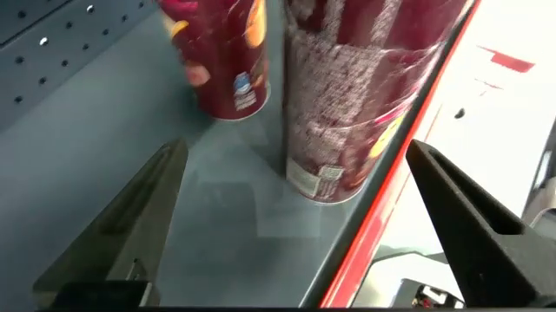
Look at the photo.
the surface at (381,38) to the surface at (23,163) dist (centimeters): 29.9
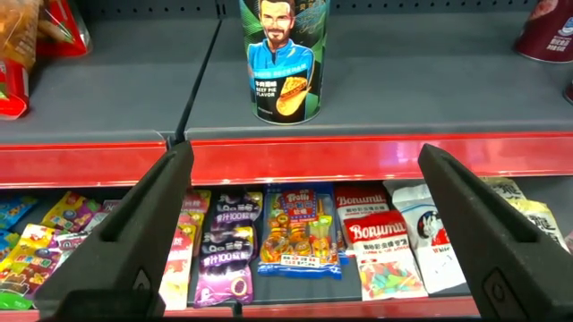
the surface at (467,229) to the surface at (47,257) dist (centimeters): 79.9
